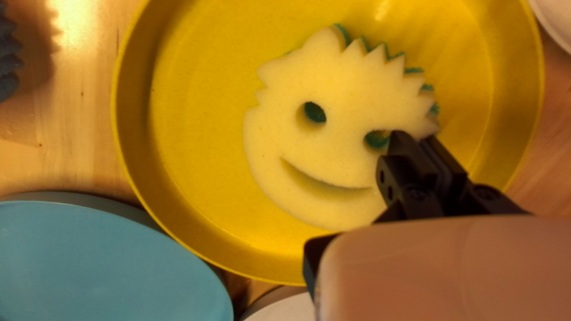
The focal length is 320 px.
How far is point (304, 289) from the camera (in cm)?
27.3
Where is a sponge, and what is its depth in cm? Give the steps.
Pixel: (324, 148)
Edge pixels: (277, 205), (384, 44)
Size in the image = √((384 − 277)² + (205 − 44)²) = 193 px
Real size ≈ 9.9 cm
Depth = focal length × real size ÷ size in the image = 320 × 9.9 ÷ 193 = 16.4 cm
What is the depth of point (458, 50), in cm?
18.2
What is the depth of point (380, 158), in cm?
14.5
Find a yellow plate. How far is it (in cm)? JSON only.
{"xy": [196, 179], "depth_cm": 22.6}
